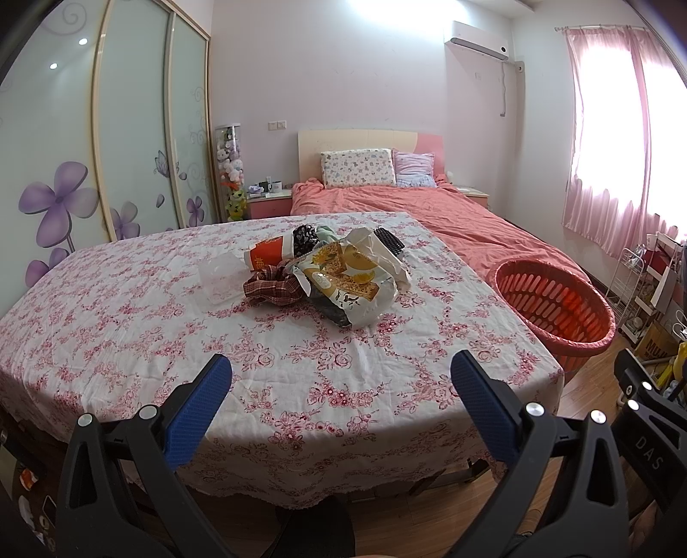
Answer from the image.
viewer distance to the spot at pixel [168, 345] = 0.26 metres
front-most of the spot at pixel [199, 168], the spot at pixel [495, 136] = the spot at pixel [199, 168]
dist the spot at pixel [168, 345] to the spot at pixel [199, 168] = 2.31 metres
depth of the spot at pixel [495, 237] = 1.26 metres
